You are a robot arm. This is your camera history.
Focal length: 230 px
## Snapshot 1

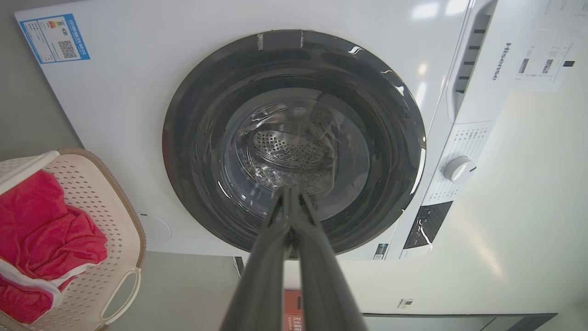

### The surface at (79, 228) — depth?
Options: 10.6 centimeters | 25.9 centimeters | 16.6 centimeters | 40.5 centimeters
40.5 centimeters

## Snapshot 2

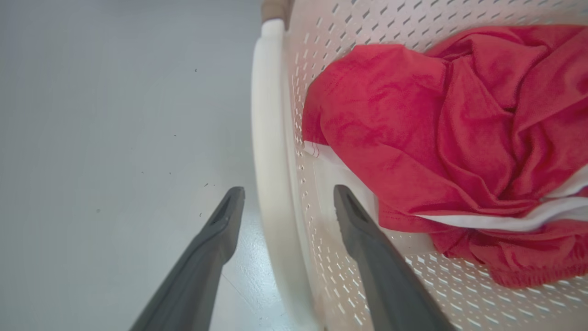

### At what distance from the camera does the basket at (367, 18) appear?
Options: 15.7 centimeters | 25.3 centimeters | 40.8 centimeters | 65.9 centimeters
15.7 centimeters

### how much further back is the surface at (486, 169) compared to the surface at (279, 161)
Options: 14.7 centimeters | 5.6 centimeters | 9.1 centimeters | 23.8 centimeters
9.1 centimeters

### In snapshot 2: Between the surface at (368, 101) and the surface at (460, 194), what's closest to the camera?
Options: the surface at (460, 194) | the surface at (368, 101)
the surface at (460, 194)

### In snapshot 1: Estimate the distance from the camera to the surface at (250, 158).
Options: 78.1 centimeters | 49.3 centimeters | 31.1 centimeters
49.3 centimeters

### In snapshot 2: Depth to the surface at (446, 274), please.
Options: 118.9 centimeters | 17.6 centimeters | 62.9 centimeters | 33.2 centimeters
17.6 centimeters

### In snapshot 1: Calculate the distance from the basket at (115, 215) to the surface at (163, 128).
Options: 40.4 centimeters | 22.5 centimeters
22.5 centimeters

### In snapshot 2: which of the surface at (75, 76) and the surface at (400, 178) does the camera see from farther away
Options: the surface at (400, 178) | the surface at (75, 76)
the surface at (75, 76)

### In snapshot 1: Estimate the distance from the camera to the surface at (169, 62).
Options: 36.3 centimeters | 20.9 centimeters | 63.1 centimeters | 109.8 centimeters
36.3 centimeters

